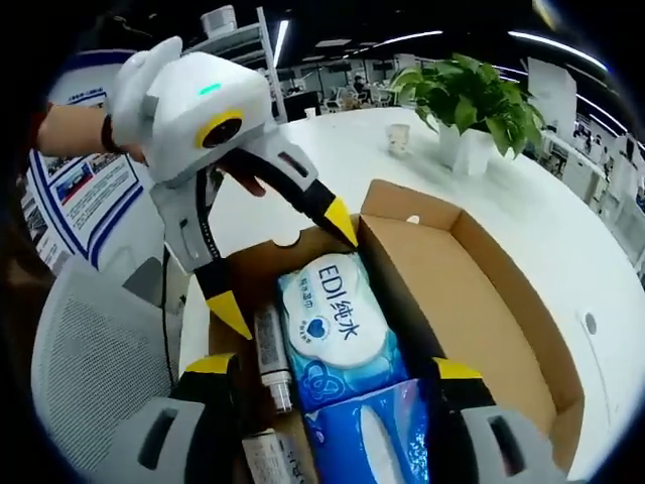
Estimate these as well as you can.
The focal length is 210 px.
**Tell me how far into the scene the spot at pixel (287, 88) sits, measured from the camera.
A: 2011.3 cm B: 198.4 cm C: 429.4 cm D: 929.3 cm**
C

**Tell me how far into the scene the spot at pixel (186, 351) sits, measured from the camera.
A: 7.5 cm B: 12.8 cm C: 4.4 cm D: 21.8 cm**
D

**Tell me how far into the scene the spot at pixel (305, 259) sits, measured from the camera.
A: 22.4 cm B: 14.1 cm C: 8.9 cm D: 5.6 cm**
A

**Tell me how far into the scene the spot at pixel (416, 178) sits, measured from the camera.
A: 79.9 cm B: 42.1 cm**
B

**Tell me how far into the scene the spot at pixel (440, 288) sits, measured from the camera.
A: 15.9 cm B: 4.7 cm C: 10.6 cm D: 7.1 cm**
A

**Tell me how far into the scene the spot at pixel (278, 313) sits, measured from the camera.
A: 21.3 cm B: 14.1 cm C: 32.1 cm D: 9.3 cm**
A

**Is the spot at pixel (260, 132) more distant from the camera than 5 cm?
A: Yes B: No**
A

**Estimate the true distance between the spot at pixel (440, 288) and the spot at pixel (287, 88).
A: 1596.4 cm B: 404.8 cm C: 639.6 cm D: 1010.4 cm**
C

